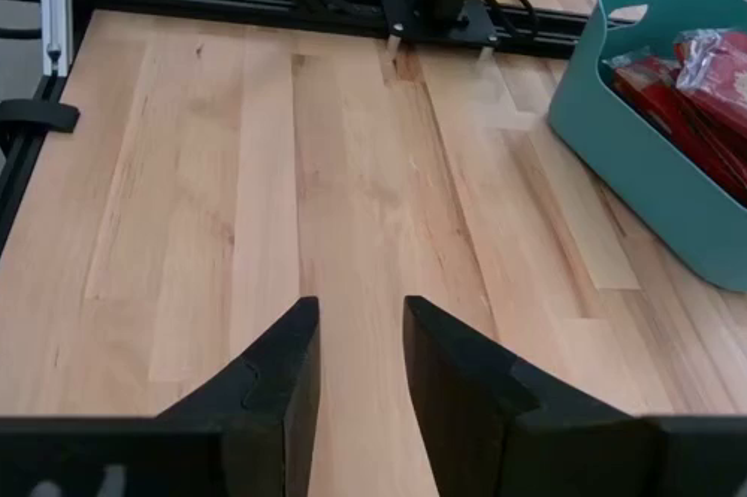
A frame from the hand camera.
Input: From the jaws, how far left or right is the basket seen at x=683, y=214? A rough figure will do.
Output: 277 mm right to line up with the basket seen at x=683, y=214.
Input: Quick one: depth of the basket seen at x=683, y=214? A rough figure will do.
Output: Roughly 379 mm.
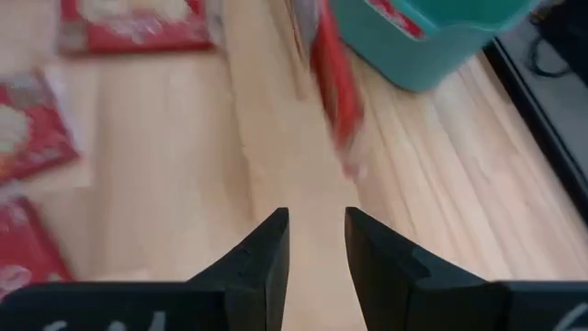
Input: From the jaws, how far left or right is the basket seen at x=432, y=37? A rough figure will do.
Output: 137 mm right to line up with the basket seen at x=432, y=37.
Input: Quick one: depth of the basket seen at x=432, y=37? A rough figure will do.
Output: Roughly 310 mm.
